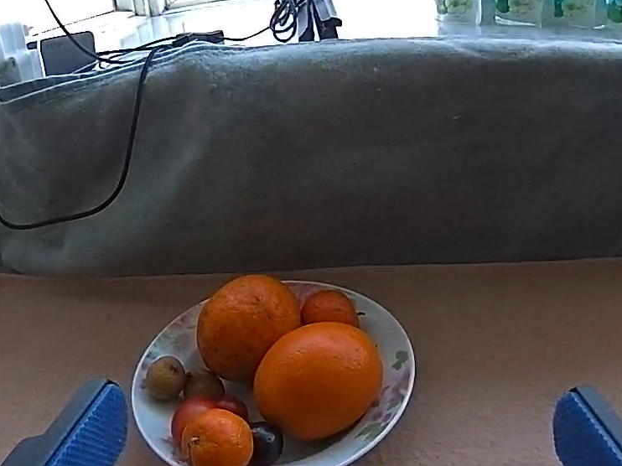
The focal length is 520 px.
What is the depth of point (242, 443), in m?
0.236
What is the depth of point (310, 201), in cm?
38.0
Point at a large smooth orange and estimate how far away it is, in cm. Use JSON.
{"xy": [318, 379], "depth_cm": 26.6}
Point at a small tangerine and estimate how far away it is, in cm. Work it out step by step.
Location: (329, 308)
Edges: (302, 306), (356, 308)
Size in the image = √((356 - 302)² + (308 - 306)²) = 54 px
Physical size ≈ 3.5 cm
Depth = focal length × physical size / size in the image = 520 × 3.5 / 54 = 33.7 cm
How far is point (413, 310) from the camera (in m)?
0.383
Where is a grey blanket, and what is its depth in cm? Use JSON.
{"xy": [334, 147], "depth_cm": 35.9}
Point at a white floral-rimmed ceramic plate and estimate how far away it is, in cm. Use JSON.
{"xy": [394, 381], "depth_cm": 30.0}
